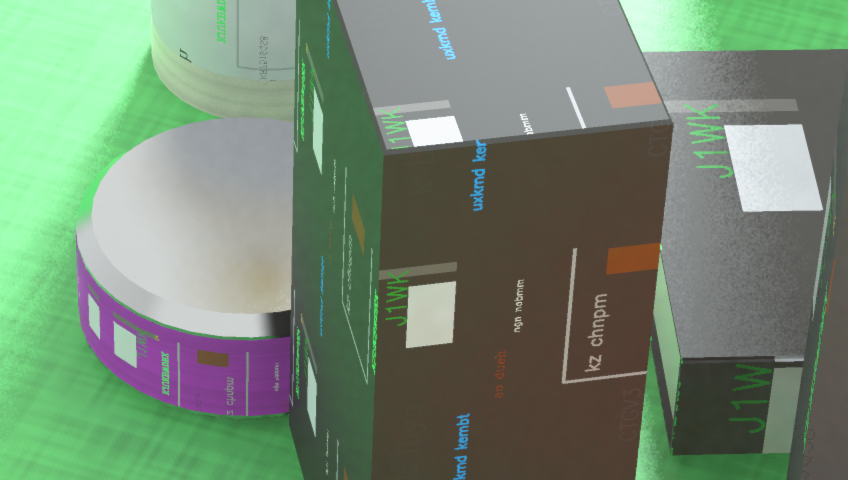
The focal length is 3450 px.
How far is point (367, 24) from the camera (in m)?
0.717
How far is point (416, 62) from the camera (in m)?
0.708
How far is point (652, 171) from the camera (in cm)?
70.4
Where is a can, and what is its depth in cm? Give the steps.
Pixel: (194, 267)
Opposite edges: (77, 265), (291, 268)
Size in the image = sqrt((291 - 77)^2 + (268 - 265)^2) = 214 px
Physical size ≈ 5.4 cm
Depth = focal length * physical size / size in the image = 3450 * 5.4 / 214 = 87.1 cm
